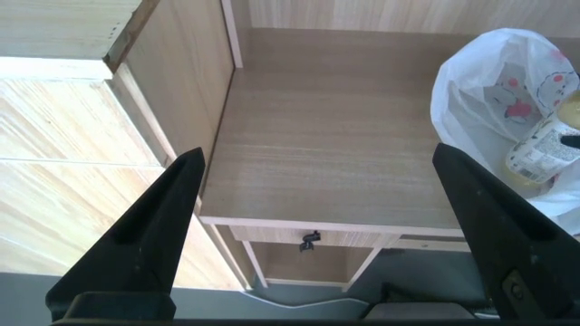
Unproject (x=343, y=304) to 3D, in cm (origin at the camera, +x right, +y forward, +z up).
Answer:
(18.8, 101.2, -45.1)

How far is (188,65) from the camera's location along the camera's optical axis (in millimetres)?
378

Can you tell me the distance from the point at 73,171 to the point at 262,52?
418 mm

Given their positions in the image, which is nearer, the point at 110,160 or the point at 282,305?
the point at 110,160

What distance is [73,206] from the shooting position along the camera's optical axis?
18.05 inches

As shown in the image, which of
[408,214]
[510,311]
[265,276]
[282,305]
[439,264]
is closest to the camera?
[510,311]

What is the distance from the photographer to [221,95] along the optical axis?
21.06 inches

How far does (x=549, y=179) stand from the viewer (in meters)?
0.426

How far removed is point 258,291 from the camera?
1037 mm

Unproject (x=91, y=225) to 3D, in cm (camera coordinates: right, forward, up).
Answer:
(-34.1, 52.5, -9.6)

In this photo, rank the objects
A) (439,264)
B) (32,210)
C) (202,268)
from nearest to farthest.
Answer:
(32,210) < (202,268) < (439,264)

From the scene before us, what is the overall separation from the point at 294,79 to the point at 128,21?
1.221 feet

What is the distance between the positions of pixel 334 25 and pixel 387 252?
808 millimetres

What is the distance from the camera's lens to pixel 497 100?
1.824ft

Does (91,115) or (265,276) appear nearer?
(91,115)

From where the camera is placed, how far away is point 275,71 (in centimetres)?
60.1

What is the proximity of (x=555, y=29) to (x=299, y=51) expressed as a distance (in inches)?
22.11

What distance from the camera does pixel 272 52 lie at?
2.089 feet

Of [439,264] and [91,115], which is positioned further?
[439,264]

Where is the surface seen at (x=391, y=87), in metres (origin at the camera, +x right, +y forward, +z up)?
(0.199, 0.581, 0.159)

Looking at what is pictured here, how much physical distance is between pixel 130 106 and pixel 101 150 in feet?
0.277

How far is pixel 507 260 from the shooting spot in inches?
3.35

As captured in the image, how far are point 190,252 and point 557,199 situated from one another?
2.001ft
